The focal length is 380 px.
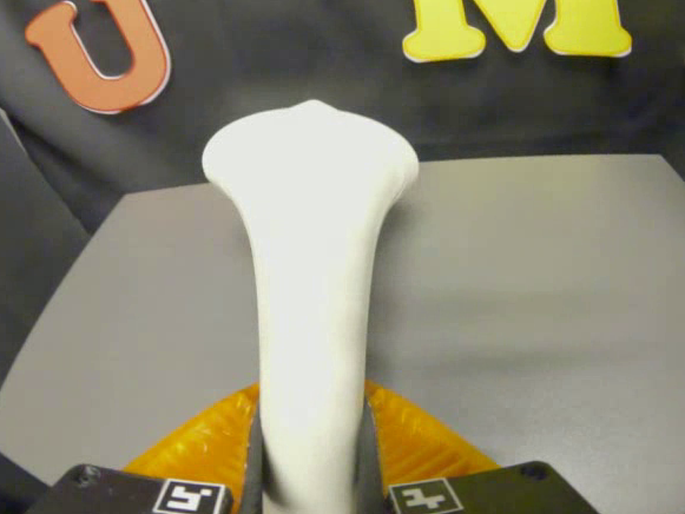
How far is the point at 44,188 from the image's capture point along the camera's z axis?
0.613 meters

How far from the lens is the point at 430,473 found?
0.269 ft

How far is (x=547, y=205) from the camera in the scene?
24.0 centimetres

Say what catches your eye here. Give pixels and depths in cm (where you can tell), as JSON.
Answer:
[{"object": "steamer", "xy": [309, 276]}, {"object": "grey table", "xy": [591, 300], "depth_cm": 17.8}]

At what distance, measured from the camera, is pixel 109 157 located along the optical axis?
0.585 m

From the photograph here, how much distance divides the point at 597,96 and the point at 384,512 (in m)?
0.642

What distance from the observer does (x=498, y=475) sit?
7.0 centimetres

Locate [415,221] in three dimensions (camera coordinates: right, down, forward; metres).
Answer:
(0.049, -0.027, 0.250)

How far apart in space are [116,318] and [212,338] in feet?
0.278

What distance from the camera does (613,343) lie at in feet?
0.511

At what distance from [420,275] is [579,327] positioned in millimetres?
98

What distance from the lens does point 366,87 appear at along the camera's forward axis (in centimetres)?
48.7

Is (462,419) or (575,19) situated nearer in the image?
(462,419)

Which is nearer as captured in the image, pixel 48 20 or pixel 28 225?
pixel 48 20

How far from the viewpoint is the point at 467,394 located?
15.4 centimetres

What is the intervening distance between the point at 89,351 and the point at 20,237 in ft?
2.027

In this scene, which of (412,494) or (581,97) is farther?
(581,97)

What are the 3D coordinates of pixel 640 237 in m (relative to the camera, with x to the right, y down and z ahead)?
(0.208, -0.011, 0.201)
